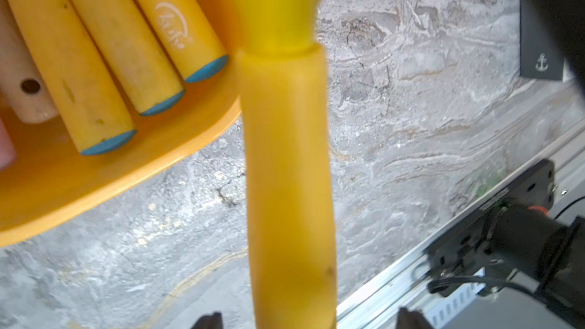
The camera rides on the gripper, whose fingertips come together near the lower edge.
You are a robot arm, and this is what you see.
Ignoring sideways offset, the yellow handle seen at column 133, row 54 is ahead of the fingertips along the gripper's pointing direction by 85 millimeters.
In the end effector frame, the vertical misalignment between the approach axis and the shallow yellow-orange plastic storage box seen at column 50, row 170 is 4 millimeters up.
To reach the shallow yellow-orange plastic storage box seen at column 50, row 170, the hand has to go left.
The estimated depth of the shallow yellow-orange plastic storage box seen at column 50, row 170 from the camera is 160 millimeters.
